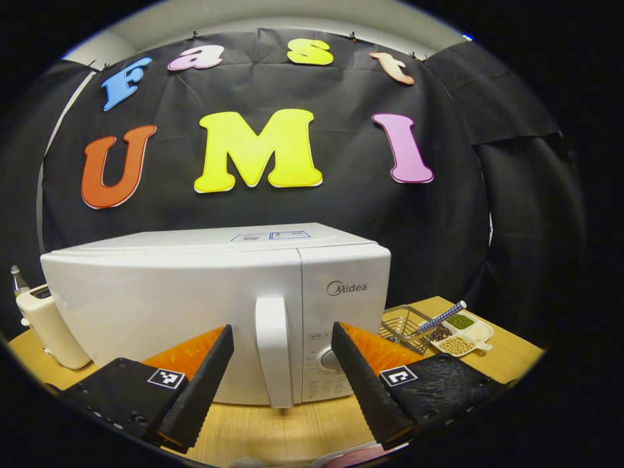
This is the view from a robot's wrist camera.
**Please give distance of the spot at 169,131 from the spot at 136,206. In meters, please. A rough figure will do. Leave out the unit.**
0.26

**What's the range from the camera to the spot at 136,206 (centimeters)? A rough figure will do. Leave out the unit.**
40

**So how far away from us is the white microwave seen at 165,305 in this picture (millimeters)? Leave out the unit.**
121

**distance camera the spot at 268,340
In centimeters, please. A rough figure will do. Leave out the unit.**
11

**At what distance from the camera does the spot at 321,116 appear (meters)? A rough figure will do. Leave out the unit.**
0.53

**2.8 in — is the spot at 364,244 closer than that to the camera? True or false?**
false

